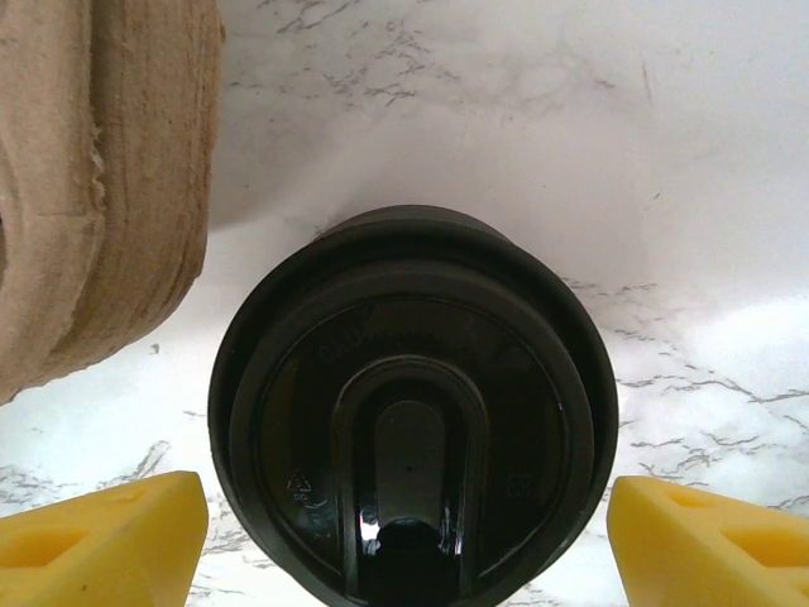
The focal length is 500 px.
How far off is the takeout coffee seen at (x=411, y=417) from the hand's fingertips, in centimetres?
1.5
